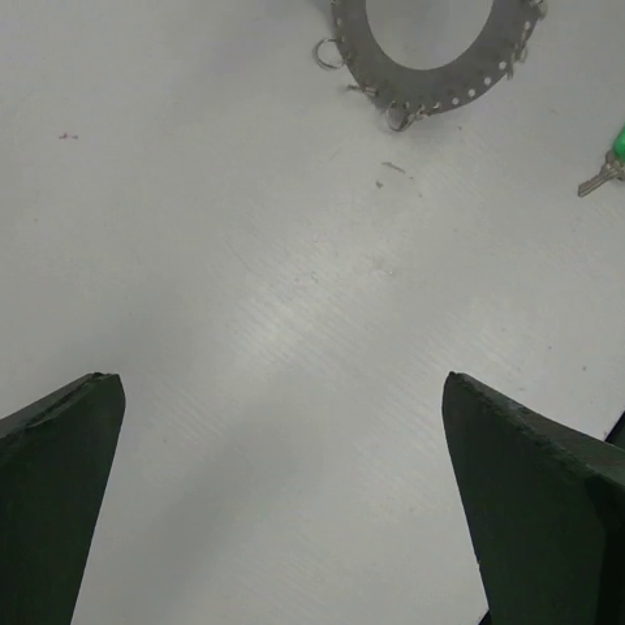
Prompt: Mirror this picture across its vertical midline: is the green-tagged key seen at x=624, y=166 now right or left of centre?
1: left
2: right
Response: 1: left

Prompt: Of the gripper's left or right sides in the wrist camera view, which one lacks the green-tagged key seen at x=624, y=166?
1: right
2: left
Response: 2: left

